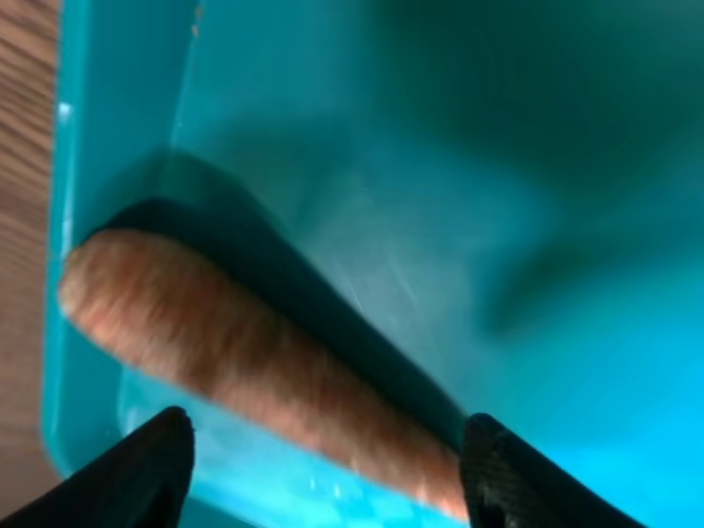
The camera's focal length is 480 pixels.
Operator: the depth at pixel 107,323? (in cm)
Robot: 9.0 cm
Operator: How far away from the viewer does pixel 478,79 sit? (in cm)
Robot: 8.4 cm
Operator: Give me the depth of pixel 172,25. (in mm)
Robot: 85 mm
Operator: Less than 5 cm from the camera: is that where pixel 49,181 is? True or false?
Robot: false
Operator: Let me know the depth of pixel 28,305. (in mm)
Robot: 135 mm
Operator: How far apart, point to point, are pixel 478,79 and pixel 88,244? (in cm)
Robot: 8.1 cm
